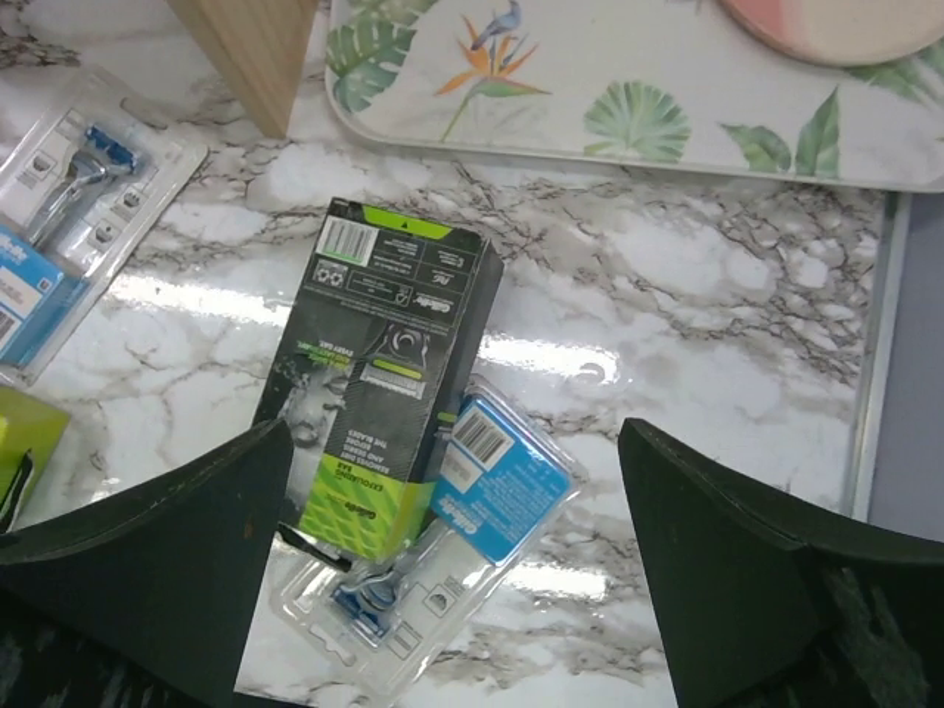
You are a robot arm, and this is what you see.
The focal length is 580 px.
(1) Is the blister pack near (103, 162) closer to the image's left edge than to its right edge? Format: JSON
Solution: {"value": "yes"}
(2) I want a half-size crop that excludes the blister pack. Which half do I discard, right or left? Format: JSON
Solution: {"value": "left"}
